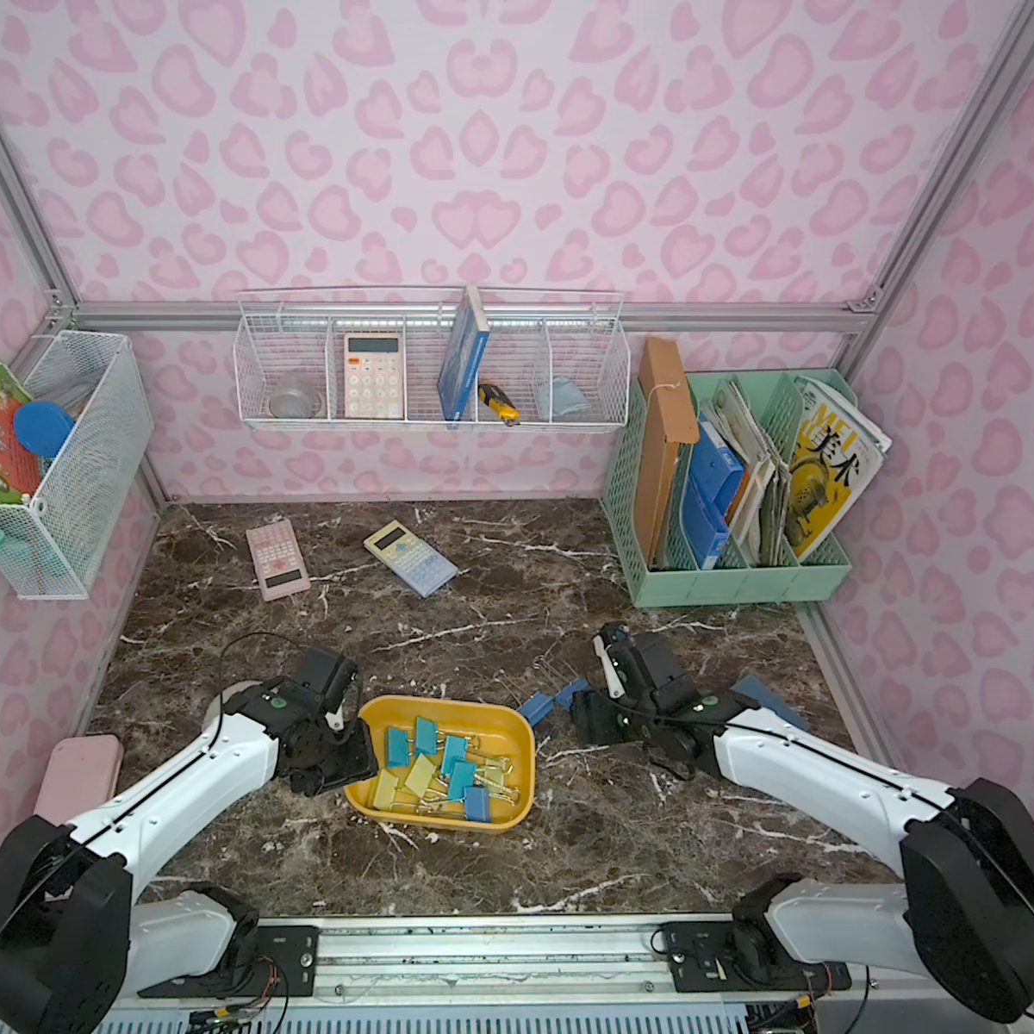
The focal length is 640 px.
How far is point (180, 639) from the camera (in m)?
1.040
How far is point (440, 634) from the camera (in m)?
1.039
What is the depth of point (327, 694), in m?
0.698
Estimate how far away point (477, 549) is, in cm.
115.8
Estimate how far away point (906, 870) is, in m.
0.442
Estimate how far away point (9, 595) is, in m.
0.819
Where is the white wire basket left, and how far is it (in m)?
(55, 545), 0.743 m
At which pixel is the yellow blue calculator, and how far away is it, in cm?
(426, 568), 110.7 cm
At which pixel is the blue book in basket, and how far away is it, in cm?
(463, 357), 89.3 cm
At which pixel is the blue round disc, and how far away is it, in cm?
(40, 426), 76.9 cm
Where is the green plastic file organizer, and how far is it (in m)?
(759, 513), 1.005 m
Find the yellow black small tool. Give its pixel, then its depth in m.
(495, 397), 0.969 m
